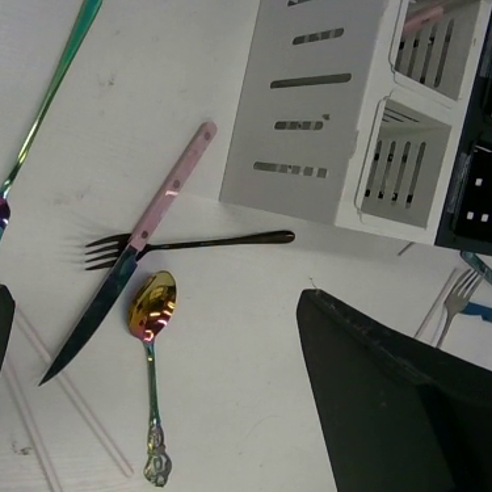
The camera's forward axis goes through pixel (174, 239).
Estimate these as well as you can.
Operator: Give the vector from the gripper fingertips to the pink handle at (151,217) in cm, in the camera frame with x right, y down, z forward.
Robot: (-1.2, -3.3, 23.9)
